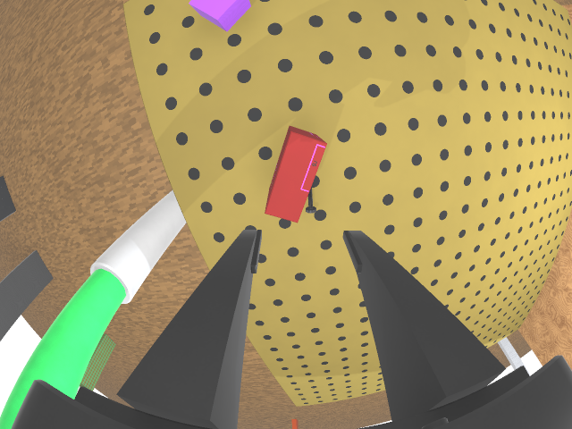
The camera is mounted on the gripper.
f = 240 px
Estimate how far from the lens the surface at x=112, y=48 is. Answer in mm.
642 mm

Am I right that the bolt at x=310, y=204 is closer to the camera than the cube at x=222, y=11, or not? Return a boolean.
false

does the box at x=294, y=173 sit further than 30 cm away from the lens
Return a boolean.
false

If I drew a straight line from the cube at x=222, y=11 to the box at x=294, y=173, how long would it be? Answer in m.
0.160 m

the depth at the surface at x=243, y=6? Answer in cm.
15.9 cm

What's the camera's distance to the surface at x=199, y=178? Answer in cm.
24.9 cm

